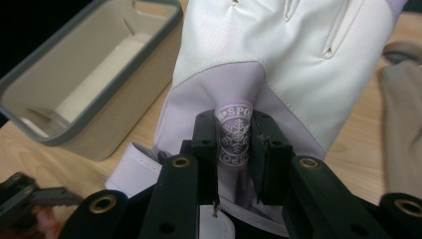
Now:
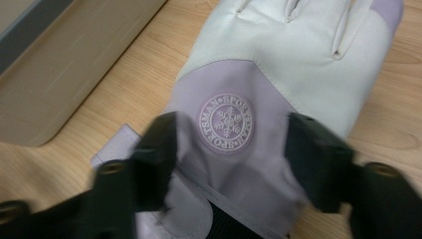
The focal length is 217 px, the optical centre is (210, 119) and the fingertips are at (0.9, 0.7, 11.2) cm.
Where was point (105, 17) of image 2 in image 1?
[152, 74]
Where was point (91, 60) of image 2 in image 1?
[140, 101]
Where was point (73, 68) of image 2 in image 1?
[130, 107]
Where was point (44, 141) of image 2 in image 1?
[105, 157]
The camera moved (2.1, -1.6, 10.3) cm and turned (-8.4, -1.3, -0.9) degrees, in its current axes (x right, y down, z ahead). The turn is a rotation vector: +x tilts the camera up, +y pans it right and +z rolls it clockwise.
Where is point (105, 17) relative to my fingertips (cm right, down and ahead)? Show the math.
In image 1: (152, 74)
Lens distortion: small
With the camera's turn undone = (152, 74) rotated by (8.4, 1.3, 0.9) degrees = (156, 39)
Disparity in x = 156 - 105 = 51 px
Pixels from centre = 156 - 210 = -54 px
Depth = (focal length · move right - pixels from centre · move ahead) / disparity = (217 · 2.1 - (-54) · 10.3) / 51 = (455.7 - (-556.2)) / 51 = 1011.9 / 51 = 19.8 cm
Right of the camera ≈ -9.7 cm
Down from the camera ≈ -9.4 cm
From the fingertips = (right, down, depth) - fingertips = (-9.7, -9.4, 19.8) - (0.9, 0.7, 11.2) = (-10.6, -10.1, 8.6) cm
If I closed now, would that point be between the fingertips? no
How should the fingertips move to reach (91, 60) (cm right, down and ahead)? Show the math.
In image 1: (140, 101)
Lens distortion: small
With the camera's turn undone = (140, 101) rotated by (8.4, 1.3, 0.9) degrees = (144, 67)
Disparity in x = 144 - 91 = 53 px
Pixels from centre = 144 - 210 = -66 px
Depth = (focal length · move right - pixels from centre · move ahead) / disparity = (217 · 2.1 - (-66) · 10.3) / 53 = (455.7 - (-679.8)) / 53 = 1135.5 / 53 = 21.4 cm
Right of the camera = (x - centre x) · depth / focal length = (91 - 210) · 21.4 / 217 = -11.7 cm
Down from the camera = (y - centre y) · depth / focal length = (60 - 119) · 21.4 / 217 = -5.8 cm
From the fingertips = (right, down, depth) - fingertips = (-11.7, -5.8, 21.4) - (0.9, 0.7, 11.2) = (-12.6, -6.5, 10.2) cm
If I closed now, would that point be between the fingertips? no
